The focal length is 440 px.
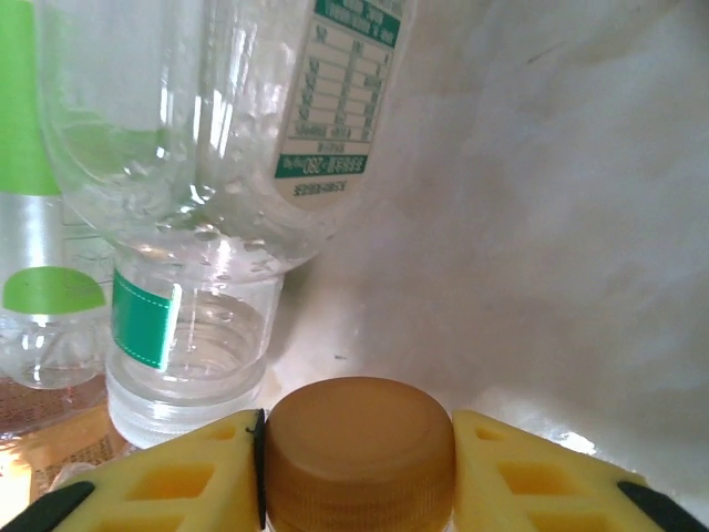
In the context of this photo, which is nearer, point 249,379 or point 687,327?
point 687,327

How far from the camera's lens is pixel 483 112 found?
0.307 ft

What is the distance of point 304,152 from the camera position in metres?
0.08

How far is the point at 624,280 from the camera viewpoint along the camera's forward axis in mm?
86

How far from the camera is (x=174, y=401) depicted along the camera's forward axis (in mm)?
102

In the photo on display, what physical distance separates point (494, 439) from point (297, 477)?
0.04 m

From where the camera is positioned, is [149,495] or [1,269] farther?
[1,269]

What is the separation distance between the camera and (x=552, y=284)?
0.09m

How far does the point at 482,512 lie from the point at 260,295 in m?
0.07

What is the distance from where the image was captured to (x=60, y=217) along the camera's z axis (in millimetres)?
104

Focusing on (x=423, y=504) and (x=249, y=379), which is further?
(x=249, y=379)

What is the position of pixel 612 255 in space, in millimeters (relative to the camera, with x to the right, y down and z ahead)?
(51, -3, 86)

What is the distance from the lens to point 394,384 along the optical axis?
9.9 centimetres

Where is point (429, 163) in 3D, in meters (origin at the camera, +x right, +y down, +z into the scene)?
(0.017, -0.025, 0.102)

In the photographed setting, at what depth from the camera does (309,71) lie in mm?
70

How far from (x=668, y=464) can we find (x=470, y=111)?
8.4 centimetres

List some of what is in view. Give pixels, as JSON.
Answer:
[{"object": "green neck band", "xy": [140, 320]}]

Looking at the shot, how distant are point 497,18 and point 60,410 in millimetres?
186
